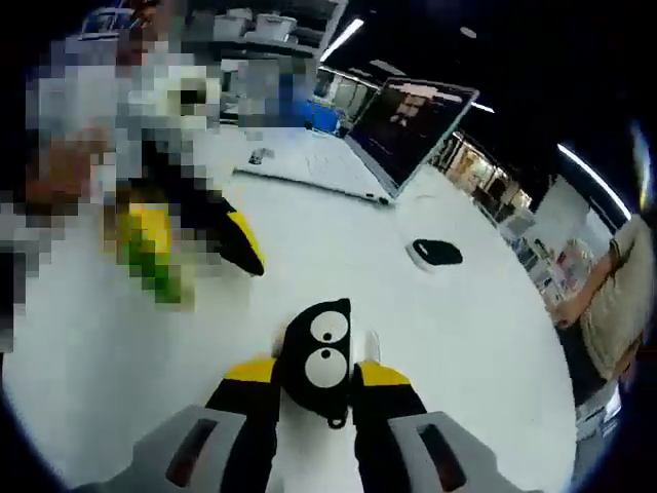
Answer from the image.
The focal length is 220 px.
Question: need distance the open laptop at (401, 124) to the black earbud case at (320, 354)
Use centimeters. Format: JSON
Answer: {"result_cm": 42.2}

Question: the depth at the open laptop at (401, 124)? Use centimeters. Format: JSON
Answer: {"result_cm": 34.0}

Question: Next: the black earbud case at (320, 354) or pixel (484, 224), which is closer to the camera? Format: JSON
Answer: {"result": "black earbud case at (320, 354)"}

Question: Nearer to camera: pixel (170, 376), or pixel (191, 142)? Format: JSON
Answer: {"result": "pixel (170, 376)"}

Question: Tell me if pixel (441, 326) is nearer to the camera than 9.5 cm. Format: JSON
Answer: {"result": false}

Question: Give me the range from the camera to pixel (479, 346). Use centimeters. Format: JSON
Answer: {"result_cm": 19.4}

